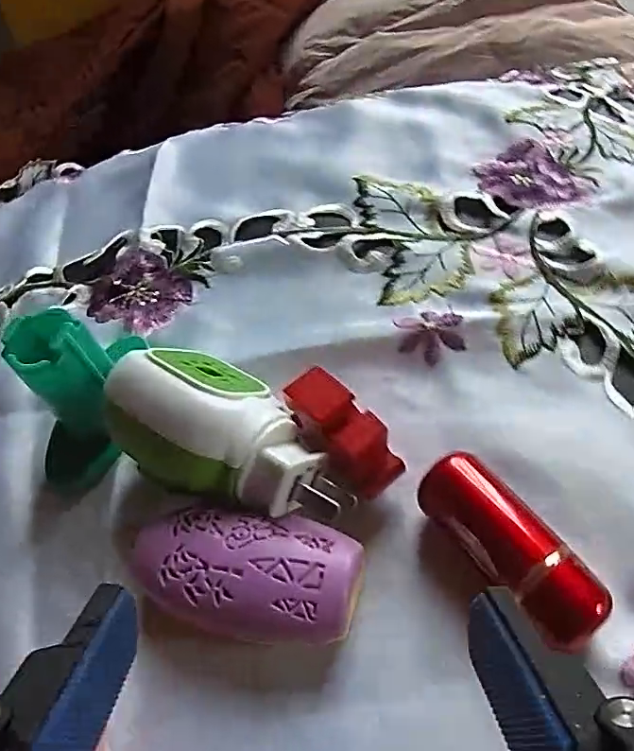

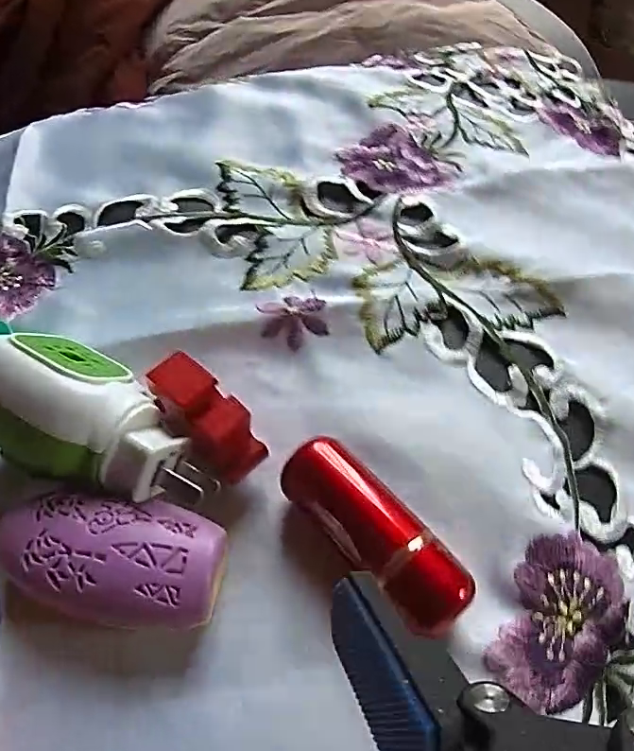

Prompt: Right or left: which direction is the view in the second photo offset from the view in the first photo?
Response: right

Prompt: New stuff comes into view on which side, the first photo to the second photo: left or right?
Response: right

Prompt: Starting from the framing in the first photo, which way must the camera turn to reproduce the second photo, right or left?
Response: right

